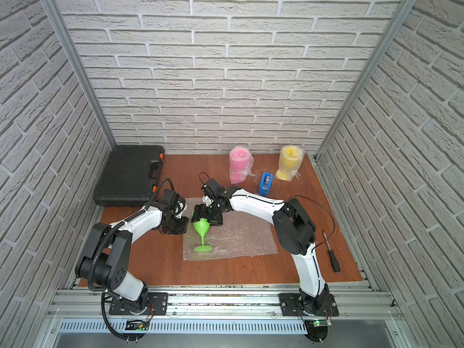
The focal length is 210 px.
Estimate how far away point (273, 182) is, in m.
1.109
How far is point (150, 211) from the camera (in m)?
0.627
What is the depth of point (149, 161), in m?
1.092
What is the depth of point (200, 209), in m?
0.854
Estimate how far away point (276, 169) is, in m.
1.150
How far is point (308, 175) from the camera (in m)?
1.145
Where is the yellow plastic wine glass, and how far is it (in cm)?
(289, 161), 99.2 cm
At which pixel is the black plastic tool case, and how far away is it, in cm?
(128, 177), 103.0 cm
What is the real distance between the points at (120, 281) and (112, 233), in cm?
11.5
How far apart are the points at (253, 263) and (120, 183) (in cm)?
70.0
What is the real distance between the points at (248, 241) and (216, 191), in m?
0.297
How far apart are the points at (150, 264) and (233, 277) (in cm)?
33.4
